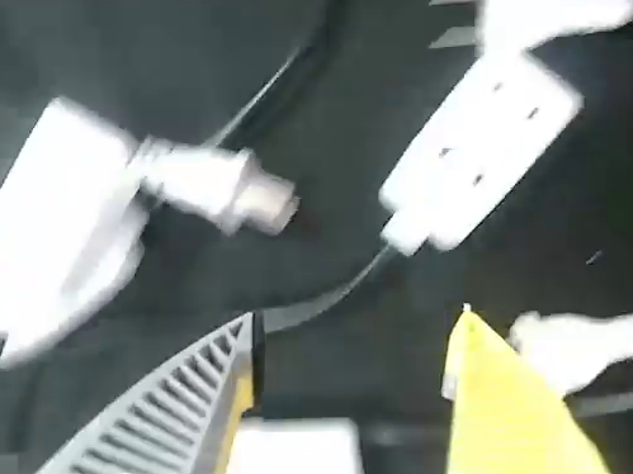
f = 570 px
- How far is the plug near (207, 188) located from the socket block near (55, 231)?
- approximately 48 mm
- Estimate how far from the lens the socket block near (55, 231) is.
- approximately 174 mm
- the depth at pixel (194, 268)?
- approximately 188 mm
